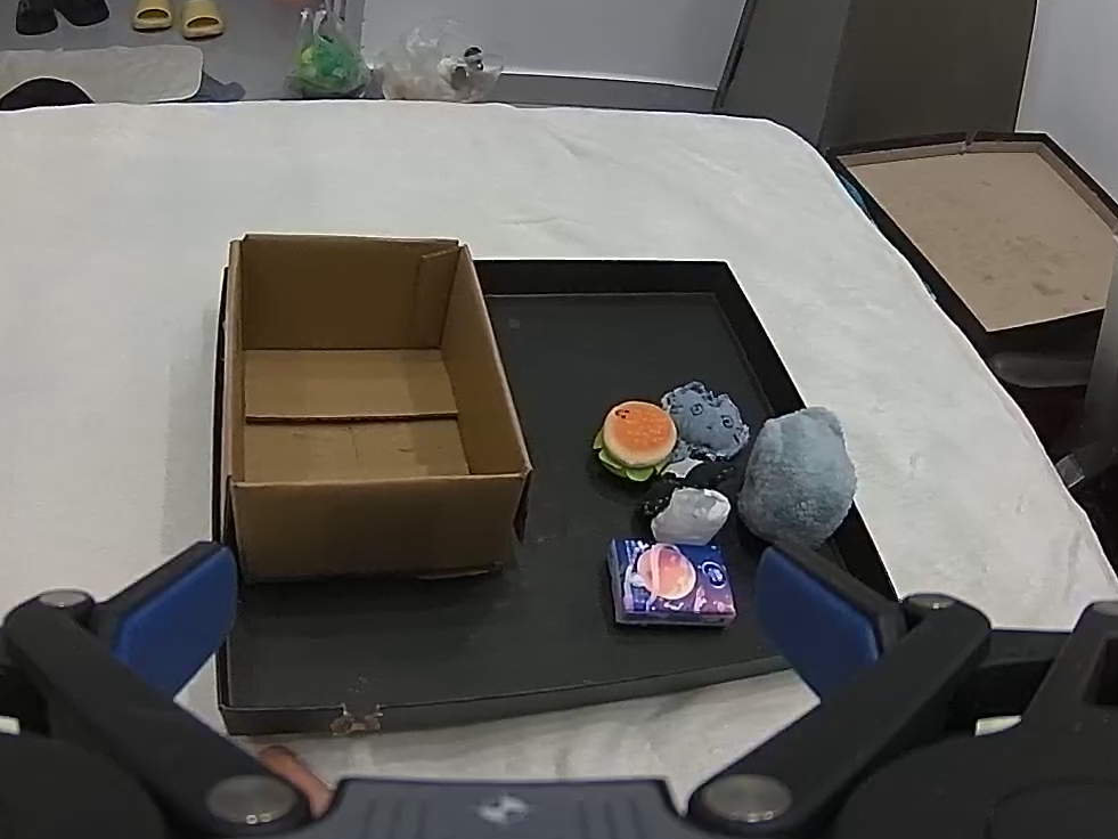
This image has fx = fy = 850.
- In pixel coordinates where y counts downward from the top row, which of the burger plush or the blue packet at (659, 584) has the smaller y value?
- the burger plush
- Would nudging the camera rightward bring the cardboard box at (374, 450) closer to the middle of the view?
- no
